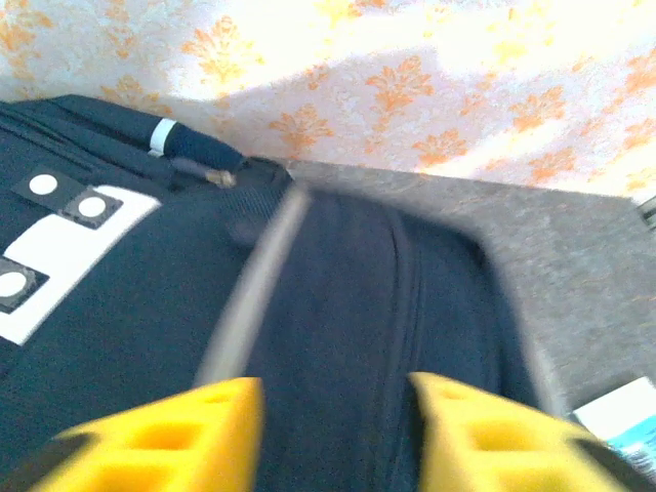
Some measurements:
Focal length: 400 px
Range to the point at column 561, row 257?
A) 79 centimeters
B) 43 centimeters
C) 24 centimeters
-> B
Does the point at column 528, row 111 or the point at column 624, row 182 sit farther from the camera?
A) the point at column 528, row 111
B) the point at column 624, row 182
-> B
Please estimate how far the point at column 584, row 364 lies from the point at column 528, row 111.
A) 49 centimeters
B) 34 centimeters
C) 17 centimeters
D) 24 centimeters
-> D
